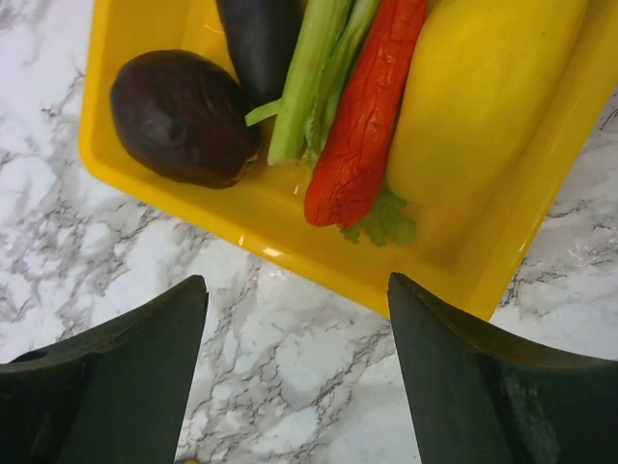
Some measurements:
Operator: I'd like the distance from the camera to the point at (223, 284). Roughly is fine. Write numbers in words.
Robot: twenty-nine centimetres
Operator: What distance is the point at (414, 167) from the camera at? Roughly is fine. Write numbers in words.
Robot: eighteen centimetres
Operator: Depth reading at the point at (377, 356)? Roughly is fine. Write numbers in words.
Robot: twenty-six centimetres
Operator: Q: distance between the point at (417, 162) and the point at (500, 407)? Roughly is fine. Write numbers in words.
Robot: thirteen centimetres
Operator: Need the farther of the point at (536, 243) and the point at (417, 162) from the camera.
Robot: the point at (536, 243)
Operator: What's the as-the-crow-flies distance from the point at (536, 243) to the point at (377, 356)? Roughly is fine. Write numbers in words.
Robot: twelve centimetres
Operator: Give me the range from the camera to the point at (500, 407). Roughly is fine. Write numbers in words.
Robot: six centimetres
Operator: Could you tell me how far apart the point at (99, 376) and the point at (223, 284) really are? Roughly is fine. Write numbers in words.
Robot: twenty-two centimetres
